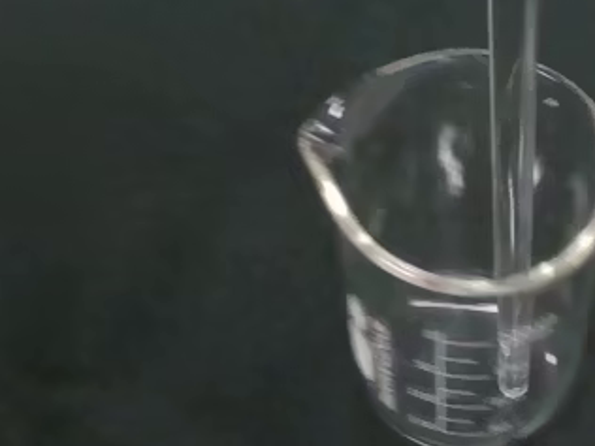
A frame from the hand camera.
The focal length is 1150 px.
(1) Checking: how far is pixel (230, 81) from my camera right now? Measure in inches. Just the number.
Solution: 16.2
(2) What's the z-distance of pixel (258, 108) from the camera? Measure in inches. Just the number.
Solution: 15.8
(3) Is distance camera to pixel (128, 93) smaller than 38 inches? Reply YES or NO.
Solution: YES
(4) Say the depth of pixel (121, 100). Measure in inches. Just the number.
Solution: 16.2
